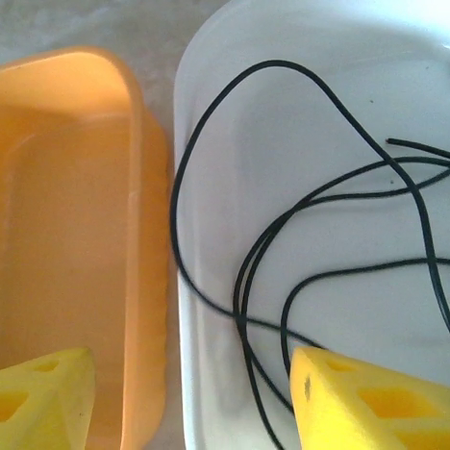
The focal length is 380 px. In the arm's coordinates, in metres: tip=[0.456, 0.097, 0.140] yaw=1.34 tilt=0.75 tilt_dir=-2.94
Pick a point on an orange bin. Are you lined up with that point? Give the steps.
Orange bin: pixel (35, 252)
Where the gripper would land if lowered vertically: (274, 332)
Gap right in the picture ≈ -0.169 m
Gap up in the picture ≈ 0.054 m
Picture right, in the arm's axes = (cos(yaw), sin(yaw)) = (cos(1.34), sin(1.34)) = (0.229, 0.973)
Picture up, in the arm's axes = (-sin(yaw), cos(yaw)) = (-0.973, 0.229)
Move = gap right × picture right + gap up × picture up = -0.169 × (0.229, 0.973) + 0.054 × (-0.973, 0.229) = (-0.091, -0.152) m
Goal = tip + move = (0.456, 0.097) + (-0.091, -0.152) = (0.365, -0.055) m
Distance to move = √((-0.091)² + (-0.152)²) = 0.177 m
Lined up (within 0.02 m)? 0.177 ≥ 0.02, so no
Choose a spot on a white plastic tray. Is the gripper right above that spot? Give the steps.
White plastic tray: pixel (277, 141)
Where the gripper would land if lowered vertically: (274, 332)
Gap right in the picture ≈ 0.008 m
Gap up in the picture ≈ 0.109 m
Picture right, in the arm's axes = (cos(yaw), sin(yaw)) = (cos(1.34), sin(1.34)) = (0.229, 0.973)
Picture up, in the arm's axes = (-sin(yaw), cos(yaw)) = (-0.973, 0.229)
Move = gap right × picture right + gap up × picture up = 0.008 × (0.229, 0.973) + 0.109 × (-0.973, 0.229) = (-0.104, 0.033) m
Goal = tip + move = (0.456, 0.097) + (-0.104, 0.033) = (0.352, 0.130) m
Distance to move = √((-0.104)² + 0.033²) = 0.109 m
Lined up (within 0.02 m)? 0.109 ≥ 0.02, so no
